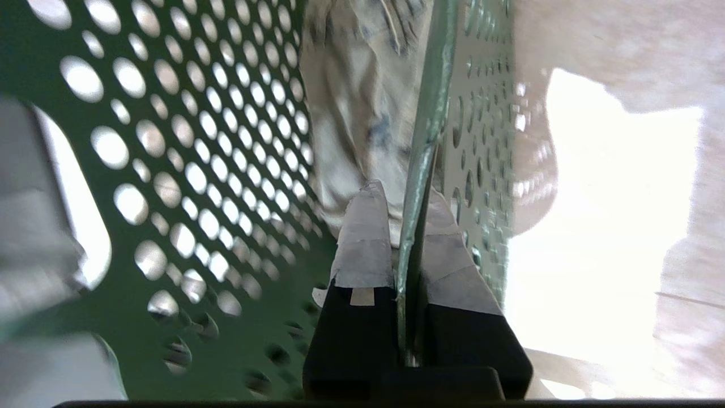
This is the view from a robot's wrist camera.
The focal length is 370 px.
**Question:** Find the depth of the spot at pixel (580, 365). [mm]
**Answer:** 455

**Question:** How much more distant from the viewpoint is the spot at pixel (519, 307) than the spot at pixel (677, 266)? [mm]
**Answer:** 87

**Question:** Does the spot at pixel (595, 75) lie beyond 720 millimetres of the camera? Reply YES or NO.
**Answer:** NO

